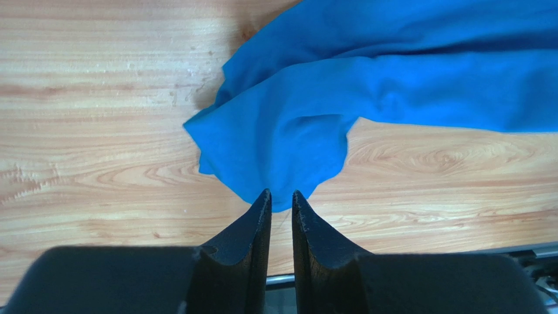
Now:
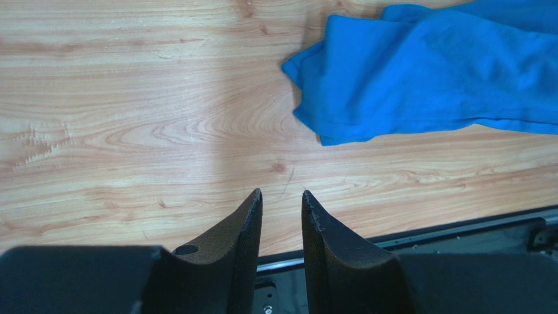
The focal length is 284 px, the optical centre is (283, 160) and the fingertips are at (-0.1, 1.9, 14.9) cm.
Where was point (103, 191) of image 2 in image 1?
[97, 223]
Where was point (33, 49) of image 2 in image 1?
[11, 91]
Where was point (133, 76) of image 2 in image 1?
[123, 121]
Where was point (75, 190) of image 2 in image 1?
[68, 222]
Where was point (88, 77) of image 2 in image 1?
[74, 120]
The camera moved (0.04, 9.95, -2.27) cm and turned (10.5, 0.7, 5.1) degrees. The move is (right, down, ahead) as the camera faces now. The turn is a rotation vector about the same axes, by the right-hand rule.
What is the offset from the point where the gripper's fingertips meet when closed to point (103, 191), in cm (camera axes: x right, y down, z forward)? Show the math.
In image 1: (97, 223)
Lens distortion: small
Corrected for the turn = (97, 223) rotated by (-10.5, -0.7, -5.1) degrees = (89, 300)
Parallax in y = 300 - 191 = 109 px
Pixels from centre = 300 - 160 = 140 px
Depth = (focal length * move down - pixels from centre * move ahead) / parallax = (284 * 9.95 - 140 * (-2.27)) / 109 = (2825.8 - (-317.8)) / 109 = 3143.6 / 109 = 28.8 cm
Right of the camera ~ -18.4 cm
Down from the camera ~ 3.3 cm
Offset = (right, down, depth) - fingertips = (-18.4, 3.3, 28.8) - (-0.1, 1.9, 14.9) = (-18.3, 1.4, 13.9) cm
Is that point where the fingertips would close? no
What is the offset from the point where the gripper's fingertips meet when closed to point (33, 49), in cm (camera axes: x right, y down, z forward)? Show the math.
In image 1: (11, 91)
Lens distortion: small
Corrected for the turn = (11, 91) rotated by (-10.5, -0.7, -5.1) degrees = (7, 168)
Parallax in y = 168 - 49 = 119 px
Pixels from centre = 168 - 160 = 8 px
Depth = (focal length * move down - pixels from centre * move ahead) / parallax = (284 * 9.95 - 8 * (-2.27)) / 119 = (2825.8 - (-18.16)) / 119 = 2843.96 / 119 = 23.9 cm
Right of the camera ~ -21.3 cm
Down from the camera ~ -9.4 cm
Offset = (right, down, depth) - fingertips = (-21.3, -9.4, 23.9) - (-0.1, 1.9, 14.9) = (-21.2, -11.3, 9.0) cm
Is that point where the fingertips would close? no
